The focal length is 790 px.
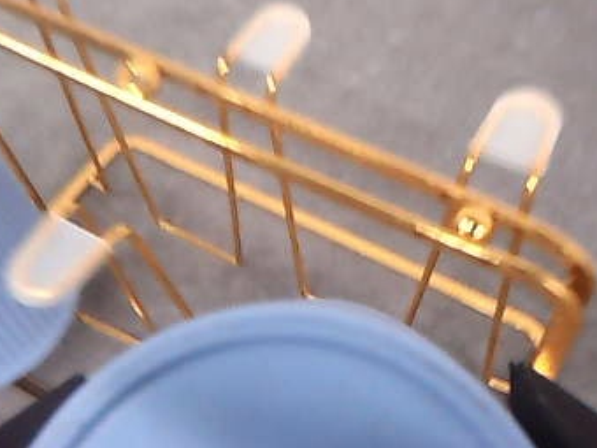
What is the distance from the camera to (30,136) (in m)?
0.404

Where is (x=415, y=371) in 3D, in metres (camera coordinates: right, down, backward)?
(0.012, 0.016, -0.085)

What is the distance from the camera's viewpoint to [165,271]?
35.7 cm

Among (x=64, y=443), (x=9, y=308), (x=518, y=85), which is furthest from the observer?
(x=518, y=85)

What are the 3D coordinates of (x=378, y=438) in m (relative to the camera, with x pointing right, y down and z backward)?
(0.008, 0.022, -0.083)

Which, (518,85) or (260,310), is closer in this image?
(260,310)

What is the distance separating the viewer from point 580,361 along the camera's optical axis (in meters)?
0.322

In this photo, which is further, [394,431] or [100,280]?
[100,280]

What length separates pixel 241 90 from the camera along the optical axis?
410 millimetres

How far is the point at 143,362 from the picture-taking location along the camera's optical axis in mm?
86

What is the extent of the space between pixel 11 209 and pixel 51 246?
2.75 inches

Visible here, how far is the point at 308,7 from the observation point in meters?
0.435

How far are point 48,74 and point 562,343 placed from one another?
327 mm

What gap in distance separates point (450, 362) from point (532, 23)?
1.205 feet

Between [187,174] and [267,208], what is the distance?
45 mm

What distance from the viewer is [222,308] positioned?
0.345m

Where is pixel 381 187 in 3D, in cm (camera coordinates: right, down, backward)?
(3.9, -1.7, -37.2)

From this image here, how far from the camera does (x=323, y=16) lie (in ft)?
1.415

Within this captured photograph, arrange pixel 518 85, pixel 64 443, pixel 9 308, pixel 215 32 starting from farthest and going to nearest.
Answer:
pixel 215 32
pixel 518 85
pixel 9 308
pixel 64 443

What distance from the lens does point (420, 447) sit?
8.3cm

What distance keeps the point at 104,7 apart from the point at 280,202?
169mm

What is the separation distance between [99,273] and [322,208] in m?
0.106

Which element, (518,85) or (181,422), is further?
(518,85)
